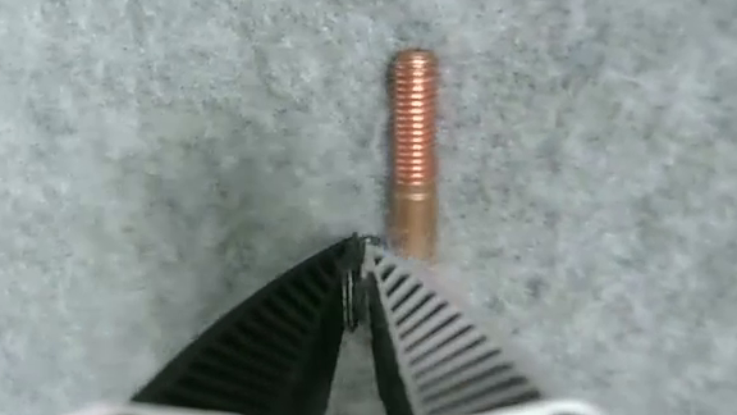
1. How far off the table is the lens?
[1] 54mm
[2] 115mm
[2] 115mm
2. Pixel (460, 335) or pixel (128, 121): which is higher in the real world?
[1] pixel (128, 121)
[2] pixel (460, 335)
[2] pixel (460, 335)
